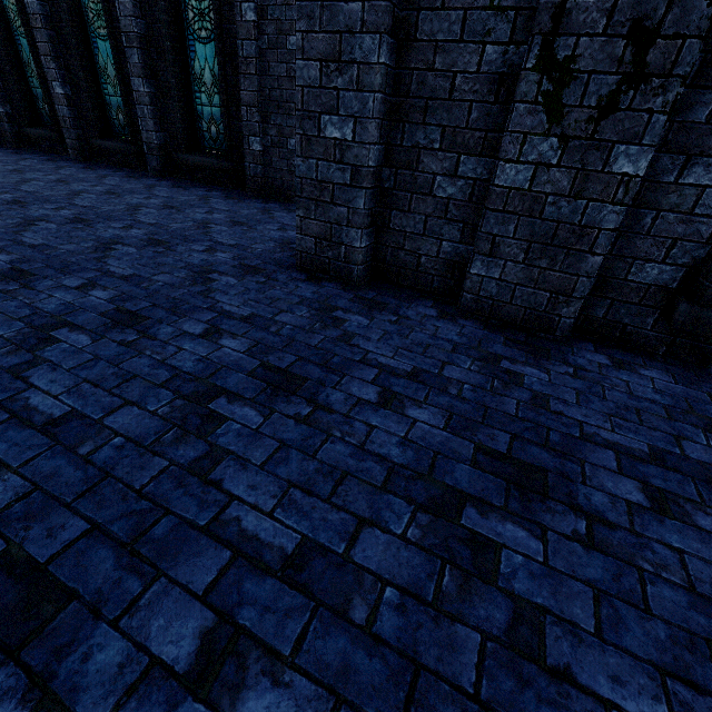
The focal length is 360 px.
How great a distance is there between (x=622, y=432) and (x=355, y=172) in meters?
2.98

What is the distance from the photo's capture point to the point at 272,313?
3.16 meters

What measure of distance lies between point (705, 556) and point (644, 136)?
8.33 ft

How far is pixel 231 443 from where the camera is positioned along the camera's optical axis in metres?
1.87

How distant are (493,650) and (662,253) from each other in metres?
3.16

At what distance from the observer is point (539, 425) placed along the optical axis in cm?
222

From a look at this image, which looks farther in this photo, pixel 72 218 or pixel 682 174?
pixel 72 218

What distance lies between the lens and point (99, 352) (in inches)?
96.0

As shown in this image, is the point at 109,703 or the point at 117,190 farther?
the point at 117,190

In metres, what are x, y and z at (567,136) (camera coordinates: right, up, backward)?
(1.53, 1.59, -2.57)

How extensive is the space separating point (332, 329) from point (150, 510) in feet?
6.09

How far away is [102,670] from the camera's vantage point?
108 centimetres

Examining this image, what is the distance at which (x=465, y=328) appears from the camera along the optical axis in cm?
327

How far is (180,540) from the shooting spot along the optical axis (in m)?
1.43

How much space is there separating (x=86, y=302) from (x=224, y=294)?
3.62 feet

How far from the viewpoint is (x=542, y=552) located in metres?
1.53

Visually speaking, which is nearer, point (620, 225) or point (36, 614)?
point (36, 614)

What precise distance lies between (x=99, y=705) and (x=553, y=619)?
1.49m

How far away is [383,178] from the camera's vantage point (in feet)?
11.6

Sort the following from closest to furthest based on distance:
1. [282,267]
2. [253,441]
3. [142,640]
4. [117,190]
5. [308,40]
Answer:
[142,640], [253,441], [308,40], [282,267], [117,190]

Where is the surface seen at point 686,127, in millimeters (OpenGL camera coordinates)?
(2315, 1599, -2490)

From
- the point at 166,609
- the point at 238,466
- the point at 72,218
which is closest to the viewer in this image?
the point at 166,609

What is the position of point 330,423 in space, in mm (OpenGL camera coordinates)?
(-145, -391, -2066)
